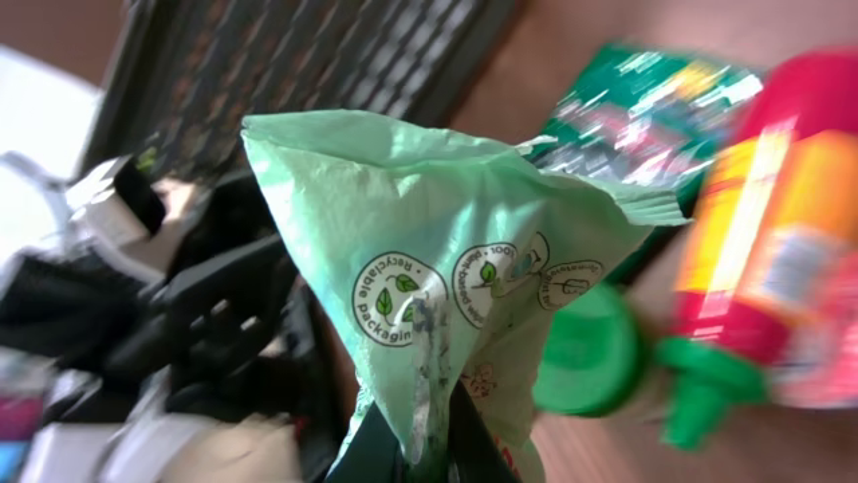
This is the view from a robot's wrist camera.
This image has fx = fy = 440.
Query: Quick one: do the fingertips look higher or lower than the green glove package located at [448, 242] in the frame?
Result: lower
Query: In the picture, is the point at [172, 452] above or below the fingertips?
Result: below
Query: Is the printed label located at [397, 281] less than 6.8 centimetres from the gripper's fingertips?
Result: yep
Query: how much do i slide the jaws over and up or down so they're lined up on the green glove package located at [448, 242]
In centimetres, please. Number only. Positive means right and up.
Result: (0, 4)
